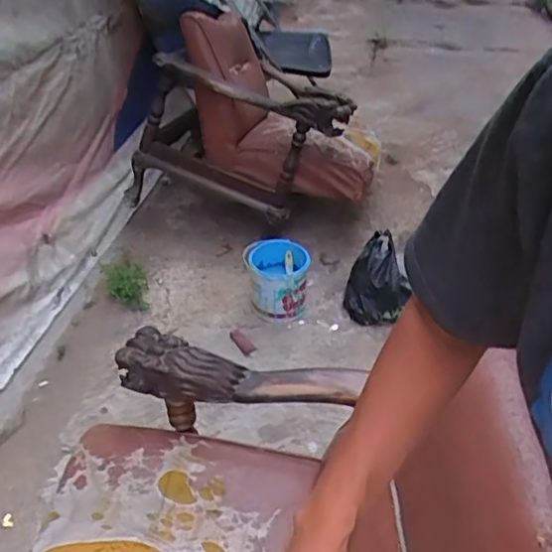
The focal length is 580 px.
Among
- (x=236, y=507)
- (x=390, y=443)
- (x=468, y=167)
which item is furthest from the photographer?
(x=236, y=507)

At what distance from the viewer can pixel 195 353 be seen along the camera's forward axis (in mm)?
973

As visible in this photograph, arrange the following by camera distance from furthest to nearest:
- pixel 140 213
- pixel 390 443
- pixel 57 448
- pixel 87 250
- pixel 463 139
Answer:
pixel 463 139 > pixel 140 213 > pixel 87 250 > pixel 57 448 > pixel 390 443

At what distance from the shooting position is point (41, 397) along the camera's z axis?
1637 millimetres

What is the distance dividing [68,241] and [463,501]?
163.5cm

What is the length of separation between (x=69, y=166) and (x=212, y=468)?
142.8 cm

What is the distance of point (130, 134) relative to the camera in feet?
7.990

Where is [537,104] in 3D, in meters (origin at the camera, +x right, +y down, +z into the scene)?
(0.115, -0.075, 0.257)

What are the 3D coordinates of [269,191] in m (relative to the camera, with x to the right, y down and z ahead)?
(-0.022, -0.290, 1.992)

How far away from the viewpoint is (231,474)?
960 millimetres

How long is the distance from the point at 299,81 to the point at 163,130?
0.892 m

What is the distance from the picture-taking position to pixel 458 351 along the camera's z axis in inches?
18.29

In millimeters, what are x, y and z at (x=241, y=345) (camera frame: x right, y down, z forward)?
(-105, 216, 1794)

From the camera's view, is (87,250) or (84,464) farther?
(87,250)

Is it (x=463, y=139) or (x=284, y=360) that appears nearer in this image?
(x=284, y=360)

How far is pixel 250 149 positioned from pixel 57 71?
68.9 centimetres

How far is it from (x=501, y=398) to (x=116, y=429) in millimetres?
655

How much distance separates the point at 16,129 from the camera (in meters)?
1.696

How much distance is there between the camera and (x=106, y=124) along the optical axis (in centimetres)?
227.1

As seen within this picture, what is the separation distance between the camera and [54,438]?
1.544 m

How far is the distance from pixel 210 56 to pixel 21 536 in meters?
1.591

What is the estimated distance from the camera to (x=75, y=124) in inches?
82.38
